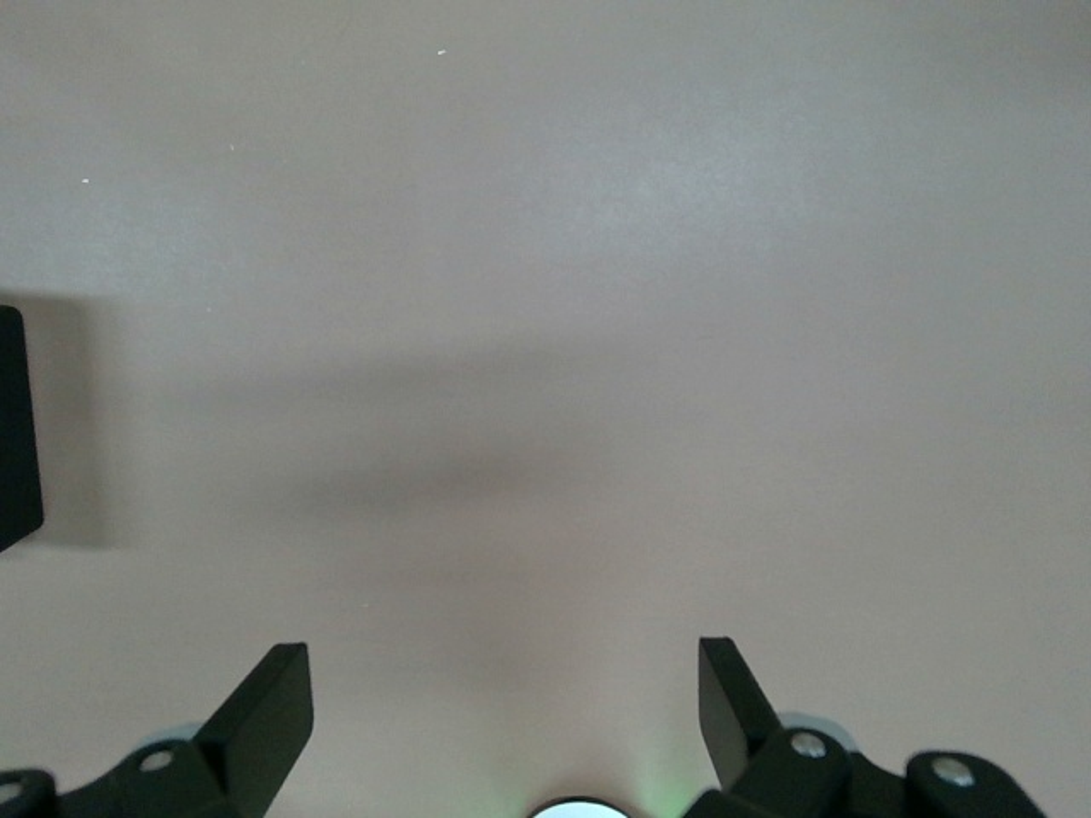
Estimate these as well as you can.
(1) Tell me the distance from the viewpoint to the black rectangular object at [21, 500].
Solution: 61.1 centimeters
